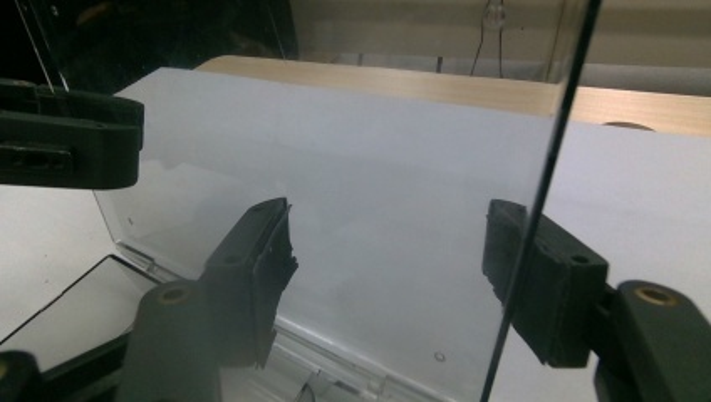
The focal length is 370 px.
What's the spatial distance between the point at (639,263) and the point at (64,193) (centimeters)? 41.3 cm.
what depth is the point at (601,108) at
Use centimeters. 33.4 cm.
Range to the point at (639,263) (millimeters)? 189 mm.
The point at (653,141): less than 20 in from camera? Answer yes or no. Yes.
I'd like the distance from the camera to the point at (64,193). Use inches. 12.0 in.
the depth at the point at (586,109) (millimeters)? 334 mm.
